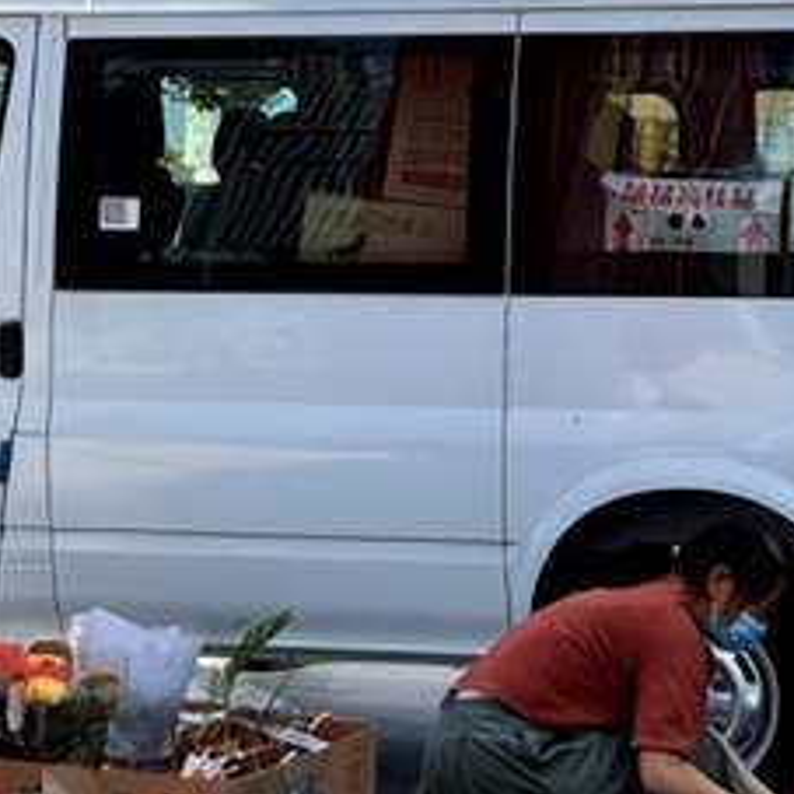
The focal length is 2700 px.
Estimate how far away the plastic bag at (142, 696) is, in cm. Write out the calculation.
Endpoints: (131, 619), (132, 765)
Physical span ≈ 27.8 cm
Span in pixels = √((132 − 131)² + (765 − 619)²) = 146 px
Distance from the camera = focal length × physical span ÷ span in pixels = 2700 × 27.8 ÷ 146 = 514.1 cm
